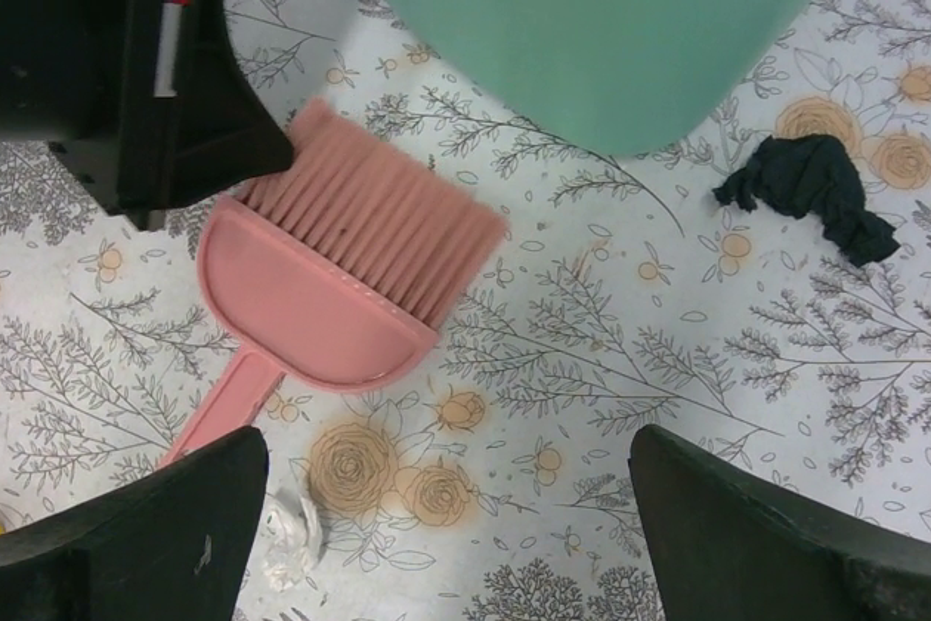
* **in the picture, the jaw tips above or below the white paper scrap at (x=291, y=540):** above
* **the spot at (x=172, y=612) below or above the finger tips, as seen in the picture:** below
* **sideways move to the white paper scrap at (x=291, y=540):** 0.07 m to the left
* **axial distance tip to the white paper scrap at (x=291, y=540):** 0.03 m
